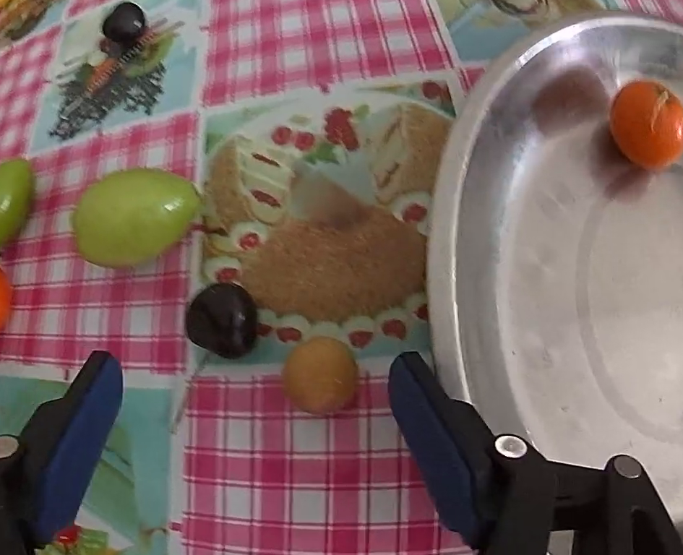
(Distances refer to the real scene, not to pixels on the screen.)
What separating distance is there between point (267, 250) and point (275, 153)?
4.4cm

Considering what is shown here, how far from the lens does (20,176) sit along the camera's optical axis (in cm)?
18.1

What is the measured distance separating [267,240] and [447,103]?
0.324ft

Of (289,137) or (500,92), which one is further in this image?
(289,137)

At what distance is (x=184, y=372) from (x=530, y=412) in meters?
0.131

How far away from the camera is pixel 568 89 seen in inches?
6.31

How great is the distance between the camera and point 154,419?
0.160 metres

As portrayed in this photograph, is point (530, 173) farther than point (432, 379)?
Yes

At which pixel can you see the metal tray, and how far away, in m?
(494,324), 0.149 m

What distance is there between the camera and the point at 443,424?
0.283 ft

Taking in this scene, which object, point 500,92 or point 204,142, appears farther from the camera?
point 204,142

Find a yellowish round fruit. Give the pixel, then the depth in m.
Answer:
(319,374), 0.138 m

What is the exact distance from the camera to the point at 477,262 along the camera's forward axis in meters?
0.145

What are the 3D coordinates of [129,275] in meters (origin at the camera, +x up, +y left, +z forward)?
(0.000, 0.093, 0.180)

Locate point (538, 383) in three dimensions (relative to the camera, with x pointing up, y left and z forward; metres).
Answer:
(-0.038, -0.072, 0.146)

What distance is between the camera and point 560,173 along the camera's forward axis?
0.540 ft

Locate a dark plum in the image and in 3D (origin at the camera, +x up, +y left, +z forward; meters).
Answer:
(220,319), at (-0.015, 0.041, 0.149)

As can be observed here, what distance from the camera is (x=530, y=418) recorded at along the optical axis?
0.142 m

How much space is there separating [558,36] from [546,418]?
0.144 metres

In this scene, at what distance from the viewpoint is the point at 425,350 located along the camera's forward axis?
156mm
